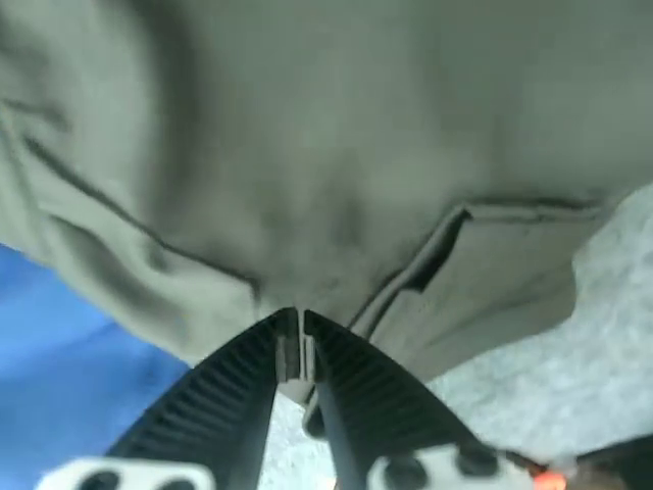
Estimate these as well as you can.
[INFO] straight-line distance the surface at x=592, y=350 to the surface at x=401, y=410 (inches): 5.8
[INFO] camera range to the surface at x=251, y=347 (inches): 4.4
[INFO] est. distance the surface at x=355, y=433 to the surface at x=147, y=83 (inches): 3.6
